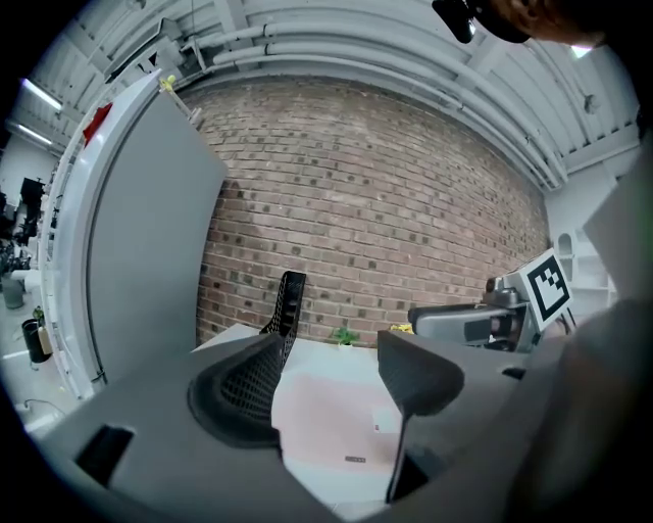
Query: How far does the file holder at pixel (289, 306) lie from the point of view of this shot (centimetres)?
Result: about 66.8 cm
Query: Tell me the distance between pixel (335, 305) and pixel (309, 157). Give it in centimetres.
Result: about 75.5 cm
Query: From the camera, how far is pixel (448, 168) (centimetres)?
Result: about 76.3 cm
